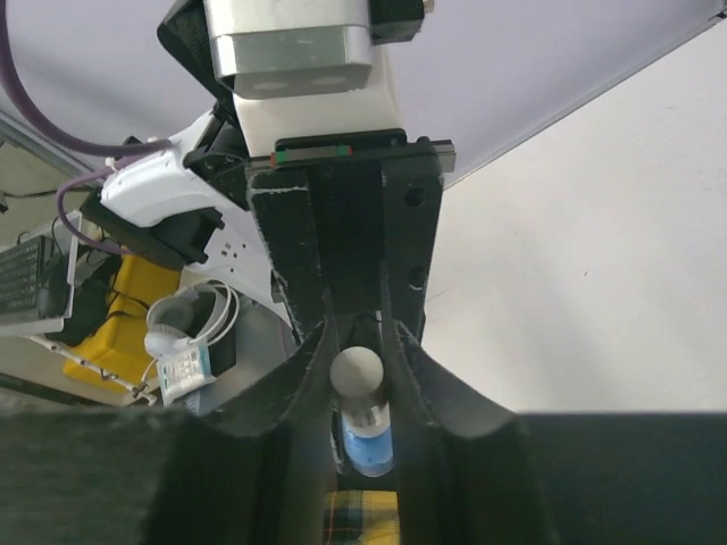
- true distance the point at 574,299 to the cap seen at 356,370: 54 centimeters.
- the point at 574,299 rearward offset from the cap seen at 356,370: 47 centimeters.
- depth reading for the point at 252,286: 55 centimeters.
